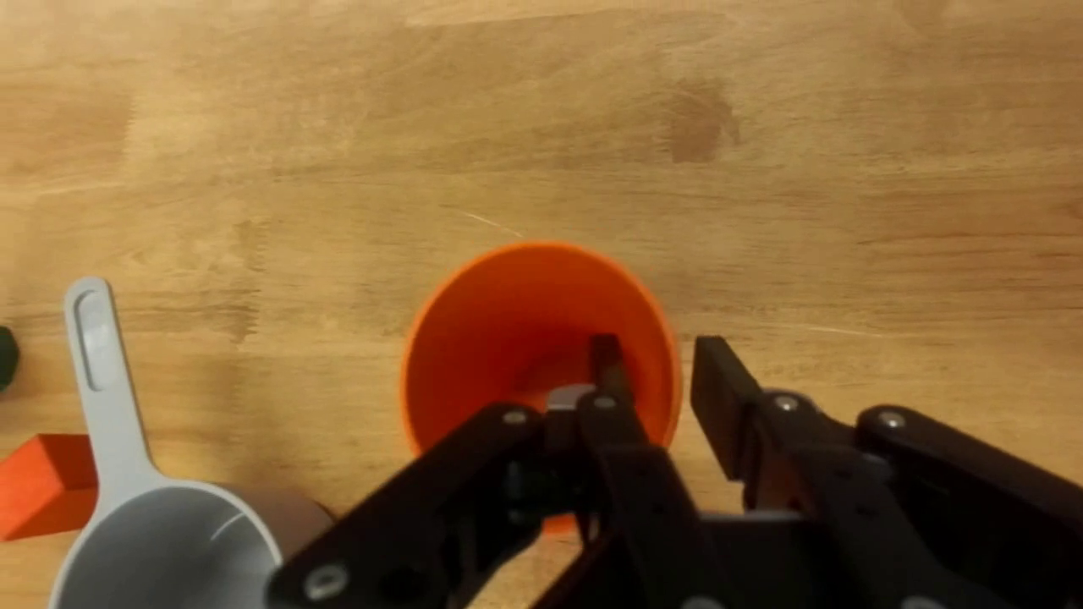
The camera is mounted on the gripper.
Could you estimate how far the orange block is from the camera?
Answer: 24.0cm.
